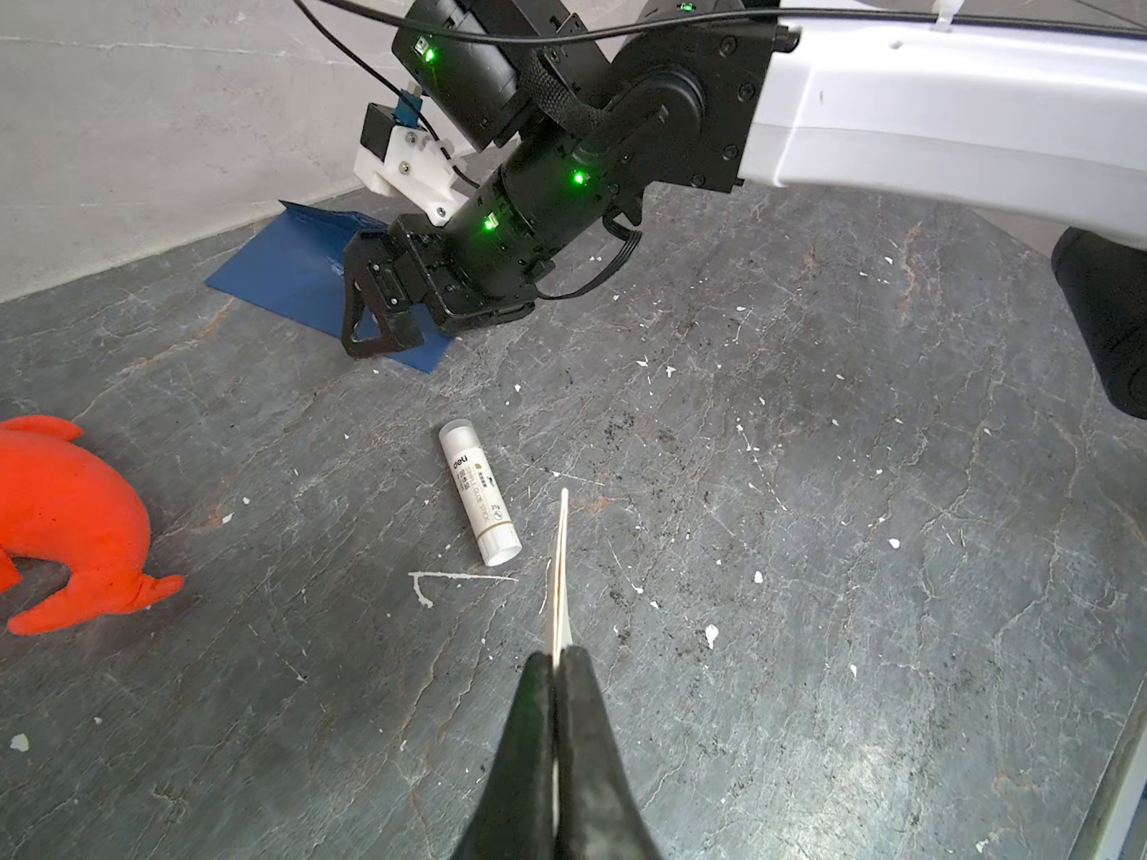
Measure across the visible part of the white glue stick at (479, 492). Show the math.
Actual size ~ 9.9 cm
Edges: (453, 420), (505, 561)
Size in pixels = sqrt((505 - 453)**2 + (561 - 420)**2) = 150 px
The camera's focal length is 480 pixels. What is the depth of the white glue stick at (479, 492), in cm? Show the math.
Distance from the camera = focal length * actual size / size in pixels = 480 * 9.9 / 150 = 31.7 cm
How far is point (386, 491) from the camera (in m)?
0.336
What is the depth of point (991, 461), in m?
0.397
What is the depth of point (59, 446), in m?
0.284
